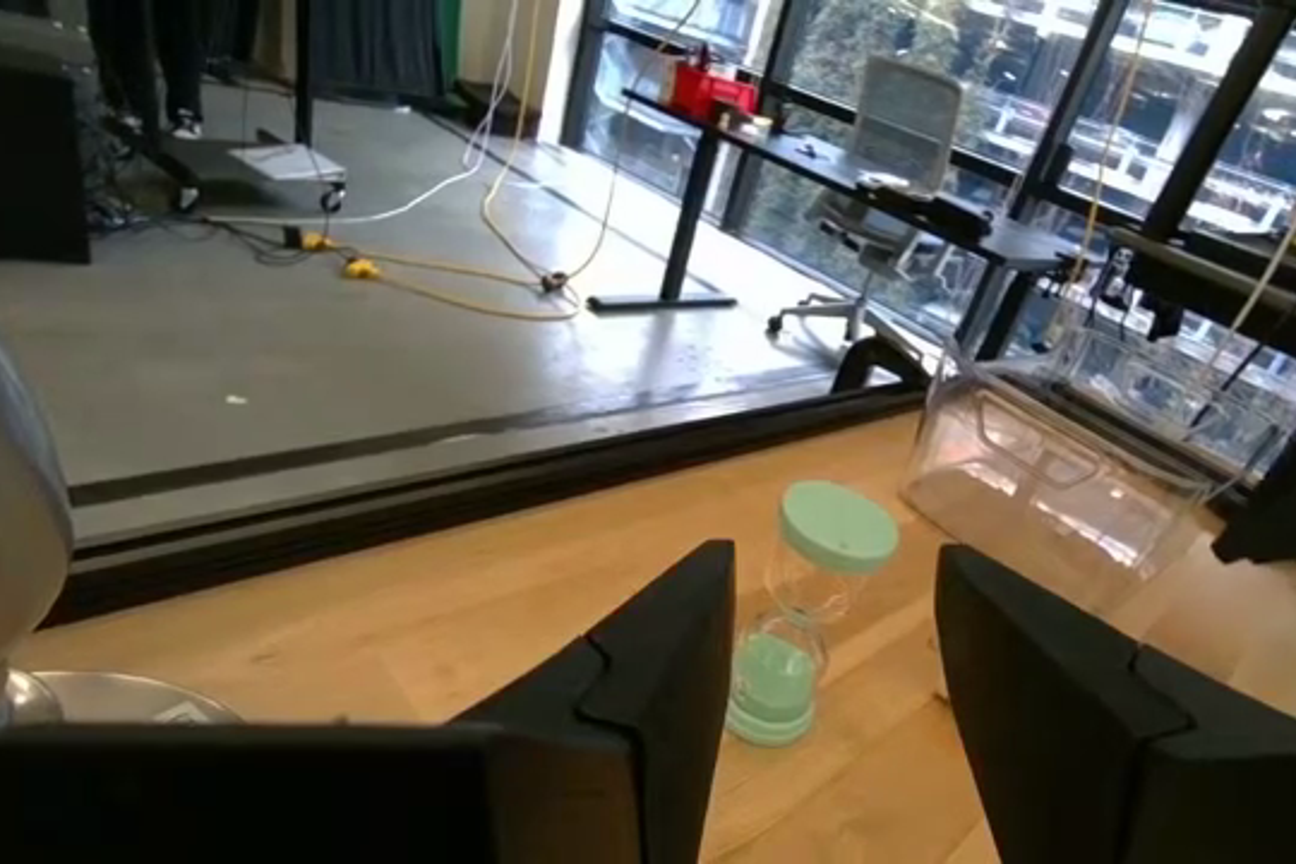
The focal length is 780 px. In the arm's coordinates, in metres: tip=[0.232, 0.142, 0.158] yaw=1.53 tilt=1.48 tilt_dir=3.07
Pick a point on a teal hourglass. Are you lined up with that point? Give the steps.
Teal hourglass: pixel (802, 610)
Where the gripper would land, going straight down: below the picture
Offset right in the picture ≈ 0.041 m
Offset up in the picture ≈ 0.141 m
Picture right, in the arm's axes = (cos(yaw), sin(yaw)) = (cos(1.53), sin(1.53)) = (0.041, 0.999)
Picture up, in the arm's axes = (-sin(yaw), cos(yaw)) = (-0.999, 0.041)
Move = offset right * picture right + offset up * picture up = 0.041 * (0.041, 0.999) + 0.141 * (-0.999, 0.041) = (-0.139, 0.047) m
New position = tip + move = (0.232, 0.142) + (-0.139, 0.047) = (0.093, 0.189) m
Length of the move = sqrt((-0.139)^2 + 0.047^2) = 0.147 m
Lined up (within 0.02 m)? 0.147 >= 0.02, so no
